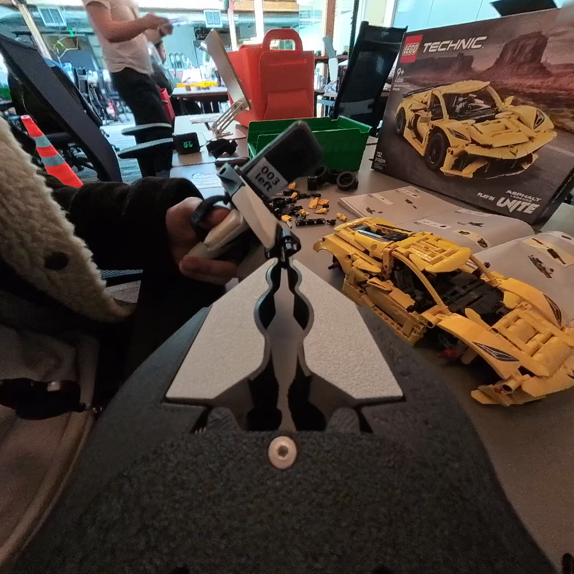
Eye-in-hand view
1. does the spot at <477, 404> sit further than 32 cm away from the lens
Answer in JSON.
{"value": false}
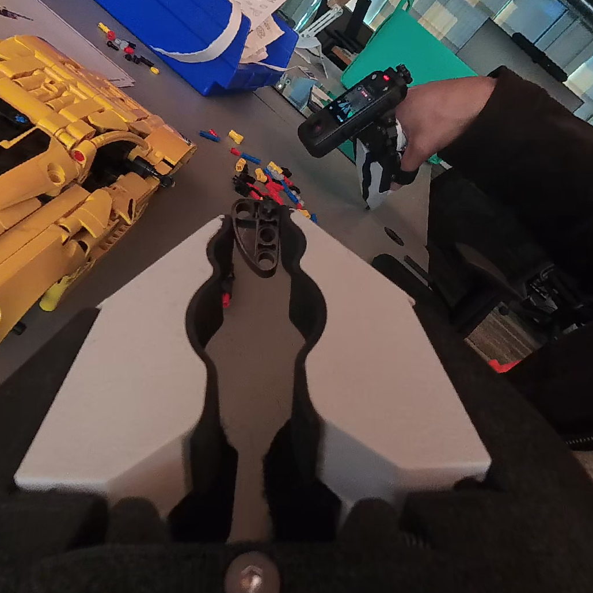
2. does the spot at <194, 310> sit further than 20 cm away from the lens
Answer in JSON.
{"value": false}
